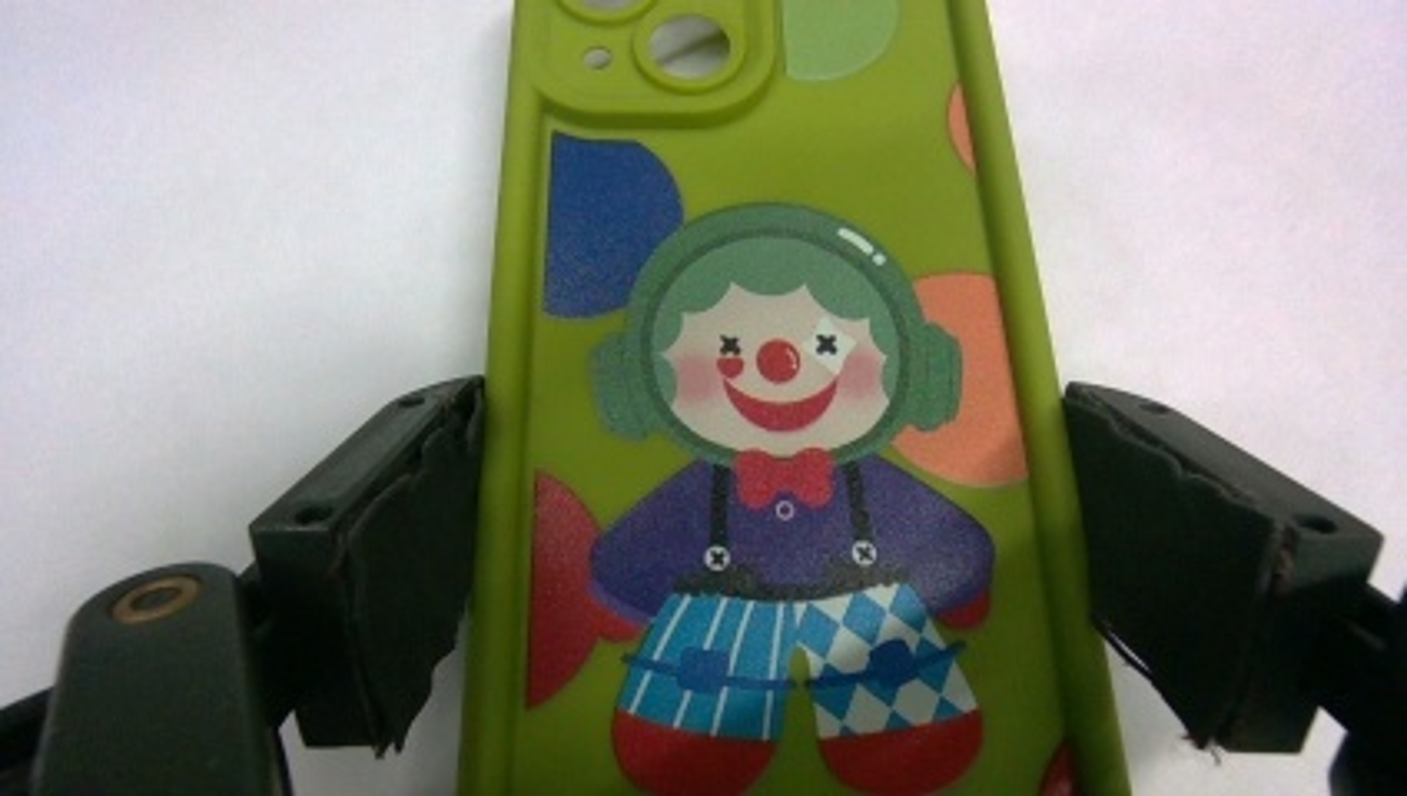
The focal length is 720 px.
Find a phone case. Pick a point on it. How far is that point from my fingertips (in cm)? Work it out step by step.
Where the fingertips would meet: pixel (765, 447), depth: about 11.4 cm
Phone case: pixel (778, 608), depth: about 7.9 cm
Ahead = object depth - fingertip depth = 7.9 - 11.4 = -3.5 cm
Right of the fingertips: about -0.1 cm
Down from the fingertips: about 1.5 cm
Total distance = sqrt(ahead^2 + right^2 + down^2) = sqrt((-3.5)^2 + (-0.1)^2 + 1.5^2) = 3.8 cm
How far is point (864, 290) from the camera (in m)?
0.09
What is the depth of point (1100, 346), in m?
0.11
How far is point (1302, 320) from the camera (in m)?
0.11
